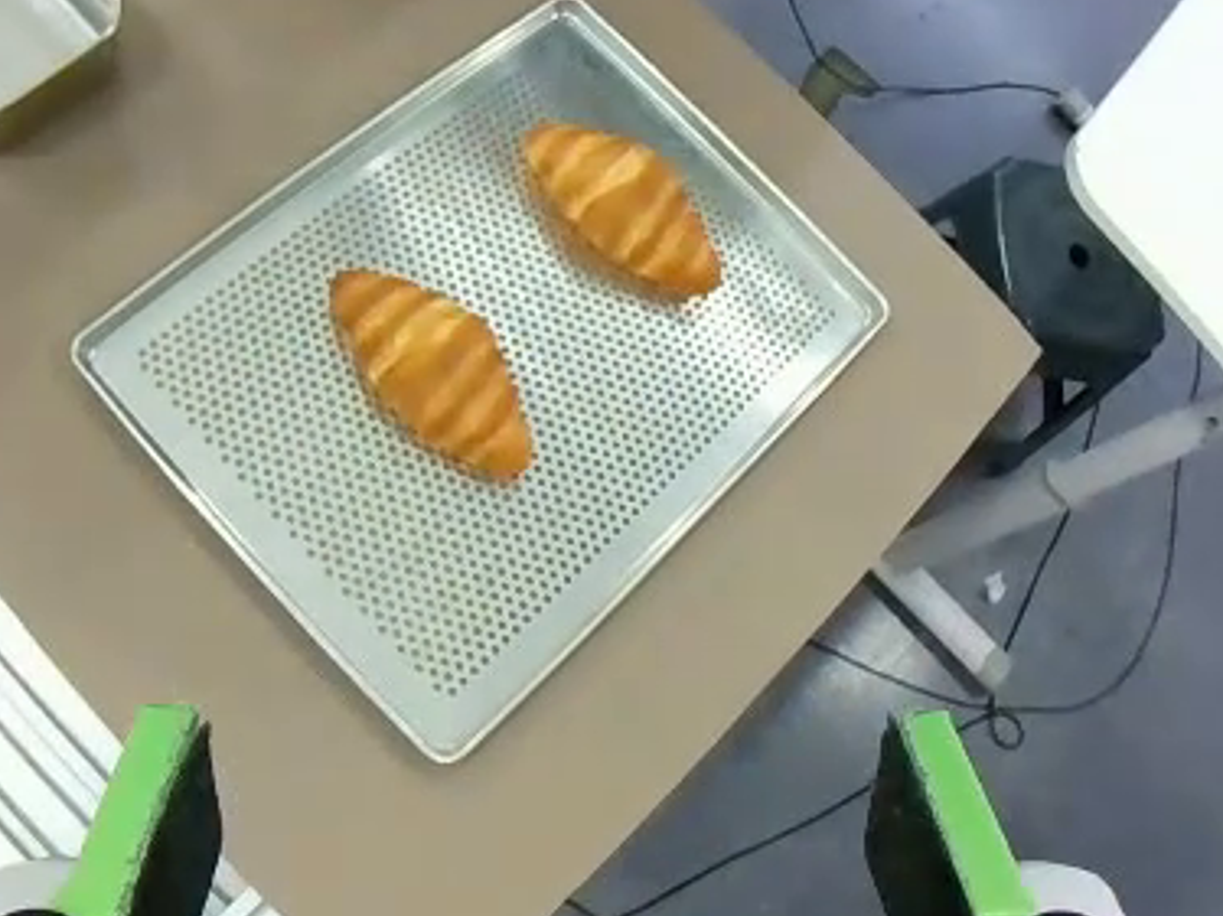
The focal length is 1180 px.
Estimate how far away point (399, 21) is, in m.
0.742
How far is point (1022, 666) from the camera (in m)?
1.688
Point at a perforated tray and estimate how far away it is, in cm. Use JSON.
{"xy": [445, 585], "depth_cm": 62.6}
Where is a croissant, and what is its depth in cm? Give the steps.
Pixel: (432, 363)
Opposite edges: (343, 274), (529, 461)
Size in pixels = √((529 - 343)² + (461 - 274)²) = 264 px
True size ≈ 14.5 cm
Depth = focal length · true size / size in pixels = 1180 · 14.5 / 264 = 64.8 cm
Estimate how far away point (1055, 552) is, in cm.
176.6
